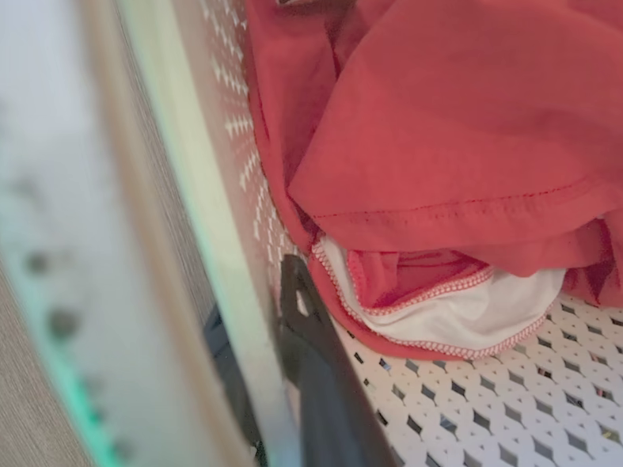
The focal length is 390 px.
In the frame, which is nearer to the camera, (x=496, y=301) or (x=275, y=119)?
(x=275, y=119)

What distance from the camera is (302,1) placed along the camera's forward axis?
0.13 meters

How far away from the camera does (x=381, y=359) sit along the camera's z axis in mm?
163

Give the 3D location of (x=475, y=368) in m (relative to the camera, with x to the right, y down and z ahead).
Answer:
(0.065, 0.054, 0.162)

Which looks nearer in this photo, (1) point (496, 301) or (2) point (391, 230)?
(2) point (391, 230)

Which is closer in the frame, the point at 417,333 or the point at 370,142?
the point at 370,142

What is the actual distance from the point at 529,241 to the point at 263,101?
0.358 ft

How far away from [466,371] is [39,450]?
52.1 centimetres

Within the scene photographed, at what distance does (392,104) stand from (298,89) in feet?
0.12

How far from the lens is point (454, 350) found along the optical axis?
0.16m

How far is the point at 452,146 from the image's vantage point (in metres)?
0.13

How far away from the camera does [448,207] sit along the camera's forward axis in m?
0.13

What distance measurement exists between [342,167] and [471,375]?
0.10 metres

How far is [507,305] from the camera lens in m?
0.17

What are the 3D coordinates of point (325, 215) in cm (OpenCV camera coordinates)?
(0.5, -0.7, 14.1)

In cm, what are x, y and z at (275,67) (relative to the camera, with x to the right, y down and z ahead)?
(-1.3, -5.9, 13.3)

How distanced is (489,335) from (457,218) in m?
0.06

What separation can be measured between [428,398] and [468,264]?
0.06 meters

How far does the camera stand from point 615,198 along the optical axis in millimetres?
135

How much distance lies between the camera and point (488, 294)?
0.17 meters

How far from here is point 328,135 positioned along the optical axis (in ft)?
0.41
